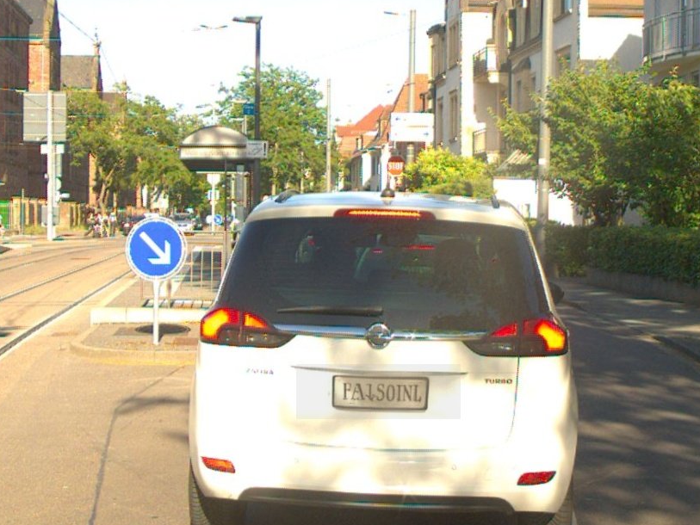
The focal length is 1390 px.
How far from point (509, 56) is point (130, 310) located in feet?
156

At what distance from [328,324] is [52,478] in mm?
2850

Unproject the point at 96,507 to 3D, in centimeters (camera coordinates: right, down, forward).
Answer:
(-134, 123, 734)

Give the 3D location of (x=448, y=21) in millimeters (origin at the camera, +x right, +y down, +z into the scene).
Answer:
(5023, -11794, 70890)

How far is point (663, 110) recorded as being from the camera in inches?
1124

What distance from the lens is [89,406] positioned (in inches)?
438

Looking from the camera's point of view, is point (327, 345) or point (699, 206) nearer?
point (327, 345)

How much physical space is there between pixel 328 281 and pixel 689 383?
28.2 ft

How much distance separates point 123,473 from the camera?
27.4 ft

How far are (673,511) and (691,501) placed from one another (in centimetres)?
36

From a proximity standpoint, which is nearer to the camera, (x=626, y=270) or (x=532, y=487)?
(x=532, y=487)

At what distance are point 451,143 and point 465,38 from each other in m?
5.62

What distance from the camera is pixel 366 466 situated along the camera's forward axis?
5.89m

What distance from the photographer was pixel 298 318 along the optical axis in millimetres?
6068

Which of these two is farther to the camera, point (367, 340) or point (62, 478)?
point (62, 478)

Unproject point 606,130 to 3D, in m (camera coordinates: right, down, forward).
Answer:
(5.57, -2.75, 30.31)

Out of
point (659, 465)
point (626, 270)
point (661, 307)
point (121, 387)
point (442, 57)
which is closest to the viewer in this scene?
point (659, 465)

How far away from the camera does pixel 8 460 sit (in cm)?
877

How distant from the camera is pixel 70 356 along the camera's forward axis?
48.6ft

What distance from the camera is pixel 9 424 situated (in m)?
10.1

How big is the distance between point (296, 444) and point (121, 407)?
5349 mm

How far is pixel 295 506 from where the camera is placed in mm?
5940

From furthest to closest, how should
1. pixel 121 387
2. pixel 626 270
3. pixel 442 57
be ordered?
1. pixel 442 57
2. pixel 626 270
3. pixel 121 387
